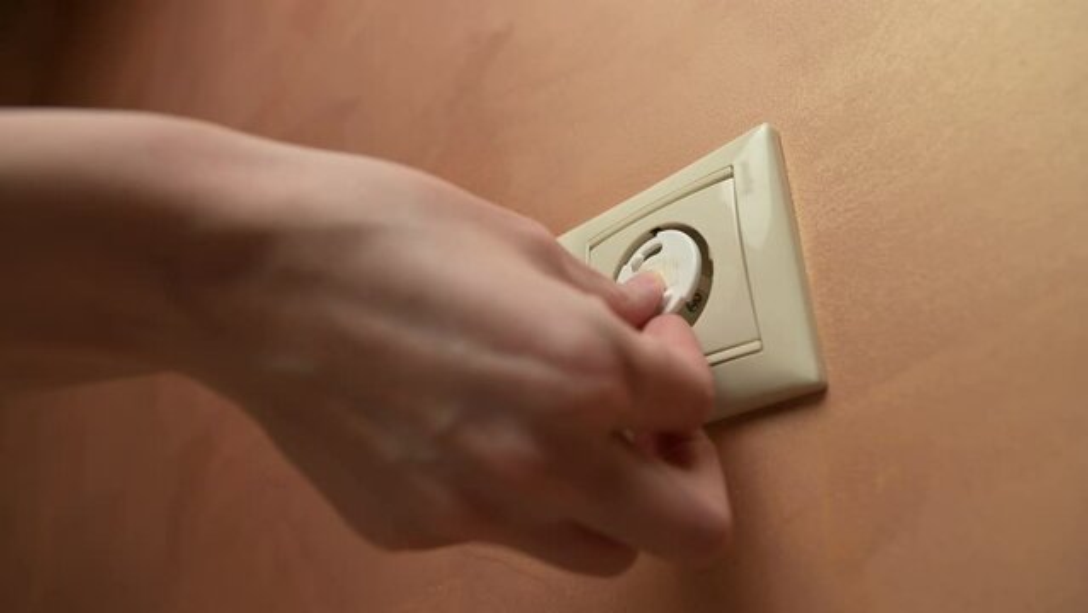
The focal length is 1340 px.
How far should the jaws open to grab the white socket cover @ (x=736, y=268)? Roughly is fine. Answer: 8 centimetres
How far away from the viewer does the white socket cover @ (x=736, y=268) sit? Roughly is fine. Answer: 43 centimetres
